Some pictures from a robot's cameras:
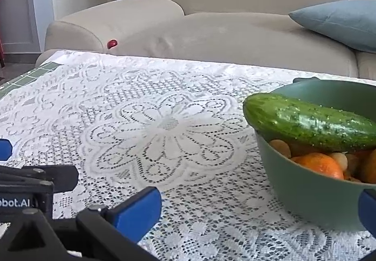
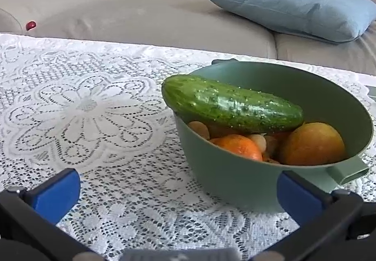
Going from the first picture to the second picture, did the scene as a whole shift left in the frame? yes
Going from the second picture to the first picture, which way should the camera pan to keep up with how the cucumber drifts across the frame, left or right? right
